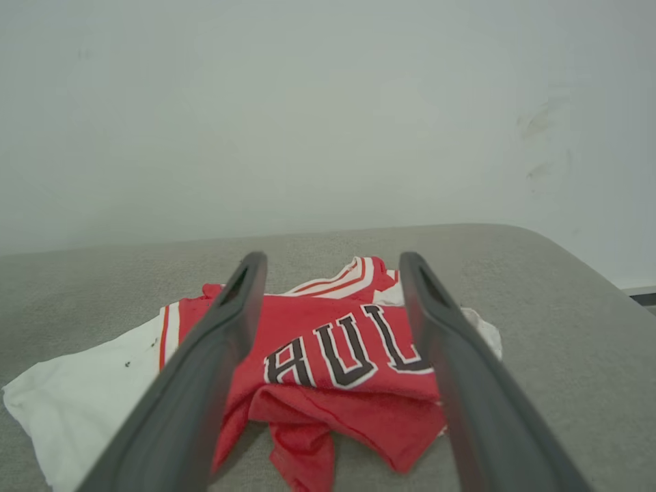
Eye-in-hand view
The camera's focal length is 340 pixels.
> How much distance lies between the pale wall at pixel (233, 103) and the spot at (44, 440), point to point? (in centimetres) No need to be exact. Answer in JSON.
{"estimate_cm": 48}
> Can you tell how far the spot at (532, 206) is from the camera? (in centimetres) No need to be exact. Answer in JSON.
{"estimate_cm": 65}
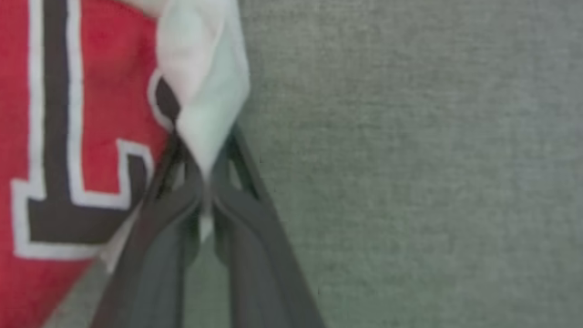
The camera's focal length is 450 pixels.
> How much distance lies between the spot at (569, 46) and the spot at (489, 316), point to point? (in centimetres) No need to be exact. Answer in JSON.
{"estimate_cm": 8}
> Can you tell how far the cushion at pixel (528, 104) is from the camera? (in centimetres) No need to be exact. Answer in JSON.
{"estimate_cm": 14}
